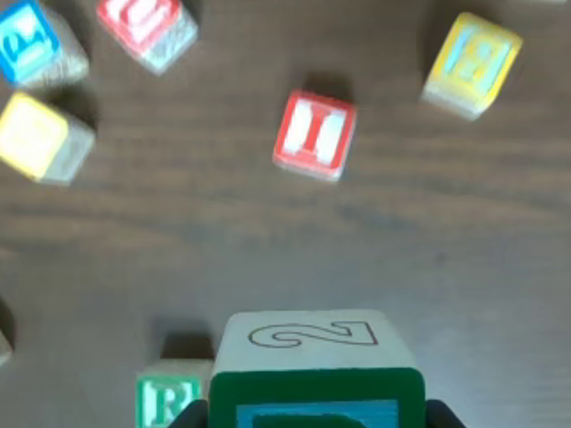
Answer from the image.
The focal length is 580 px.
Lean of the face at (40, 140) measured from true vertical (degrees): 88
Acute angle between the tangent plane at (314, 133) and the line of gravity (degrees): 88
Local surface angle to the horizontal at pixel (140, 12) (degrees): 1
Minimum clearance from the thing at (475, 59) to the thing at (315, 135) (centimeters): 3.4
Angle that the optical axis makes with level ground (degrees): 83
